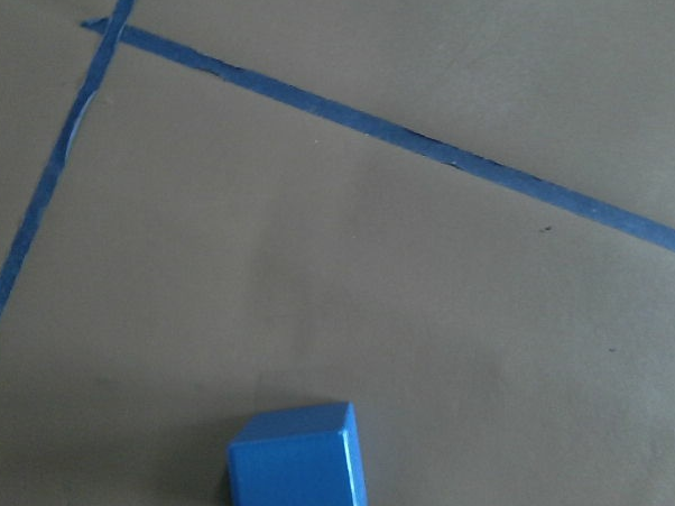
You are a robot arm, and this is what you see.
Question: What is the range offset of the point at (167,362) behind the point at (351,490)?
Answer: Estimated 5.8 centimetres.

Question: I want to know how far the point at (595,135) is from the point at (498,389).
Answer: ~12.6 centimetres

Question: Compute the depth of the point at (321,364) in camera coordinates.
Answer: I'd estimate 24.3 centimetres.

